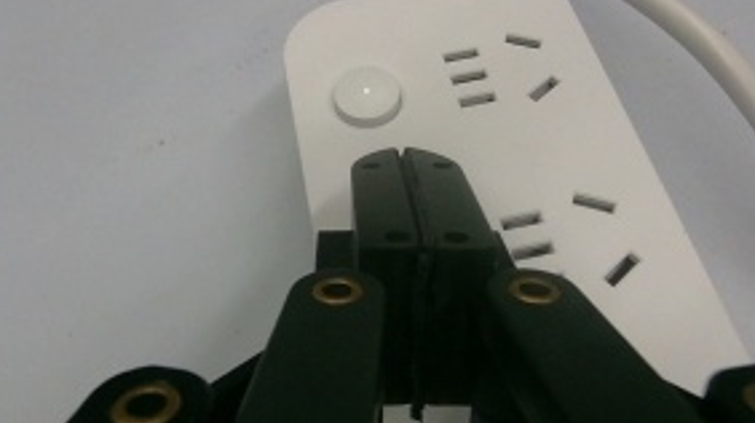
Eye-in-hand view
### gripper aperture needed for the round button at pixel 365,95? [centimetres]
1.5 cm

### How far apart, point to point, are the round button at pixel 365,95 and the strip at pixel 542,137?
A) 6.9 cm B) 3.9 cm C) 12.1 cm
B)

